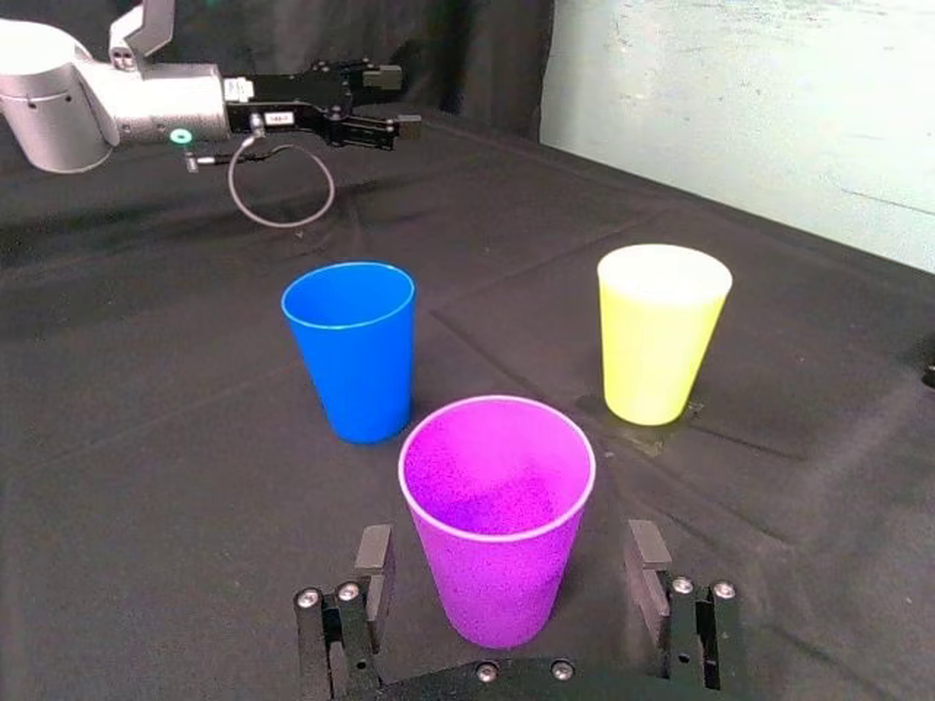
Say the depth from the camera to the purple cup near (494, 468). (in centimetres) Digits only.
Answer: 22.1
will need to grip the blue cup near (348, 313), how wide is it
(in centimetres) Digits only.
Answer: 5.3
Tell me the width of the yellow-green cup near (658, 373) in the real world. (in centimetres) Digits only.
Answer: 5.2
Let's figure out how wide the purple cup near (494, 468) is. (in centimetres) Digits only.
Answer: 5.5
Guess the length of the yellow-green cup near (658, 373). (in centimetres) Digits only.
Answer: 9.5
